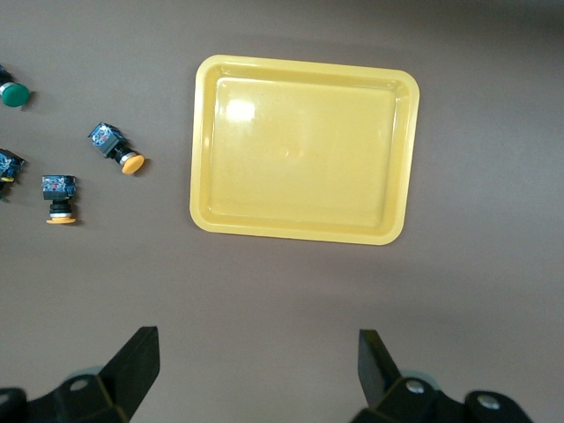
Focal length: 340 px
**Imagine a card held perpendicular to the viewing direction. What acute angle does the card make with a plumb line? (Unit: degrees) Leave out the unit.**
83

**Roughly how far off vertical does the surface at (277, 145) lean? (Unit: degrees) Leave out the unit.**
90

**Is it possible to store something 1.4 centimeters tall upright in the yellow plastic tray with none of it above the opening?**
Yes.

